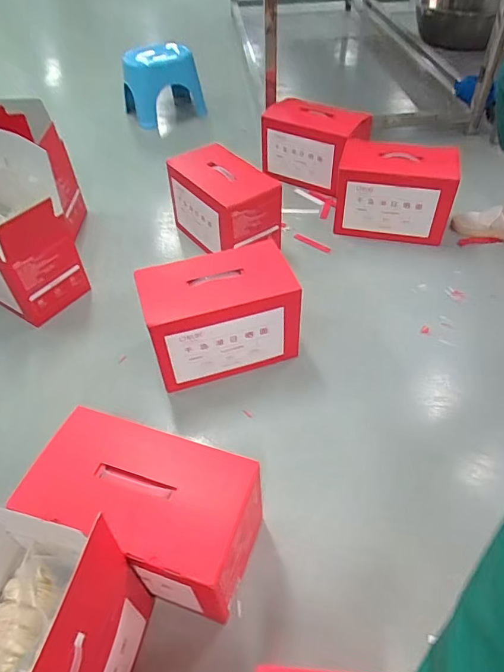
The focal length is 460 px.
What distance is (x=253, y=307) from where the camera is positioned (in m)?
0.91

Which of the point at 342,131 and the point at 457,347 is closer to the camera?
the point at 457,347

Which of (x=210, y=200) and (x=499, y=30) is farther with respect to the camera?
(x=499, y=30)

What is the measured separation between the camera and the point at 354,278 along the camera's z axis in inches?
49.66

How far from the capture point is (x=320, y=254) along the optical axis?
1.36 metres

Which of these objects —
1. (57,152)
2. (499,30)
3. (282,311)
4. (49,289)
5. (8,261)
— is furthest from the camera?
(499,30)

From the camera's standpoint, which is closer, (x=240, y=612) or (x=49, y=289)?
(x=240, y=612)

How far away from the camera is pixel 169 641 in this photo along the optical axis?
675mm

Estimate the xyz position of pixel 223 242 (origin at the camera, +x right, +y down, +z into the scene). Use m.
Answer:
(-0.077, -0.255, 1.273)

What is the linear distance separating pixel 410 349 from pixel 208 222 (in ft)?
2.09

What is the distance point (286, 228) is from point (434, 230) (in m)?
0.43

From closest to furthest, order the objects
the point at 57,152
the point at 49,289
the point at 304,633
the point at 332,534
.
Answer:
the point at 304,633 → the point at 332,534 → the point at 49,289 → the point at 57,152

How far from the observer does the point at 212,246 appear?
4.342 ft

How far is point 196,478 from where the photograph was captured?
0.64 m

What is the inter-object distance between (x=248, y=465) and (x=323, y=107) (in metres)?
1.31

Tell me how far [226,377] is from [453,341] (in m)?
0.55

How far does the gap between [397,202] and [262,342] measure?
645 mm

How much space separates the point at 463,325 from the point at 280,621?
79.1cm

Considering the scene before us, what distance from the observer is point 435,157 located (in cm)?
125.2

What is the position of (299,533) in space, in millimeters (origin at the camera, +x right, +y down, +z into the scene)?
(82, 342, 803)

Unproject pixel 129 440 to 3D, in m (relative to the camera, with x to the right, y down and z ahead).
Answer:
(-0.180, 0.154, 0.684)

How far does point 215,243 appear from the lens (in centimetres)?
130.3

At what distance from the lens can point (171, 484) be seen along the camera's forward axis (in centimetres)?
63.3
